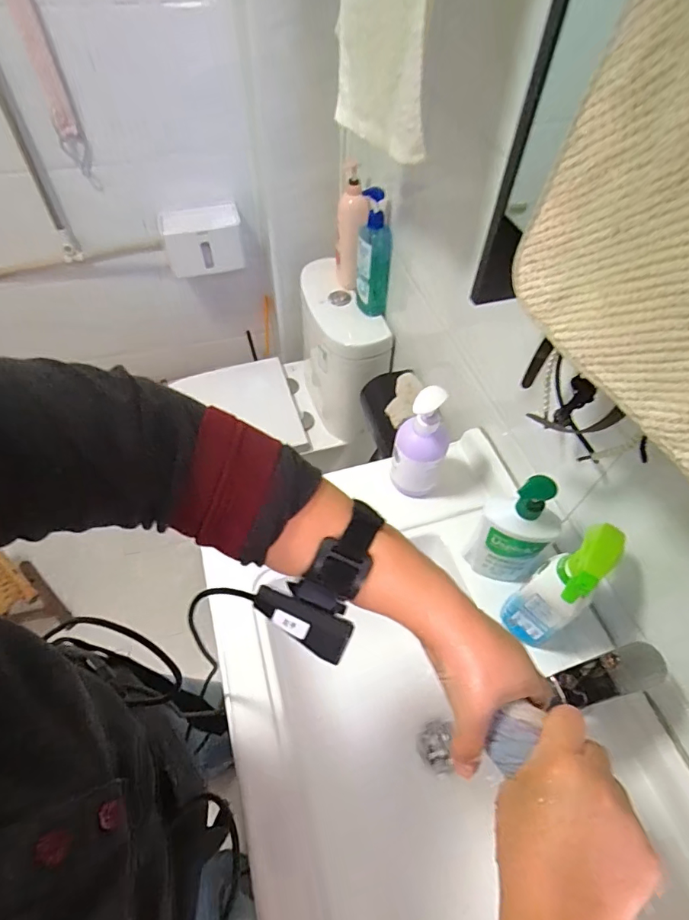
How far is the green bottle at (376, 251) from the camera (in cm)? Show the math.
Edges: (377, 186), (371, 317)
Physical size ≈ 29.3 cm
Size in the image = √((377 - 371)² + (317 - 186)²) = 131 px
Focal length ≈ 470 px
Distance from the camera = focal length · physical size / size in the image = 470 · 29.3 / 131 = 105.1 cm
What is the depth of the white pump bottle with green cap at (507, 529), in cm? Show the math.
Edges: (543, 475), (498, 581)
Physical size ≈ 14.9 cm
Size in the image = √((543 - 498)² + (581 - 475)²) = 115 px
Distance from the camera = focal length · physical size / size in the image = 470 · 14.9 / 115 = 60.9 cm
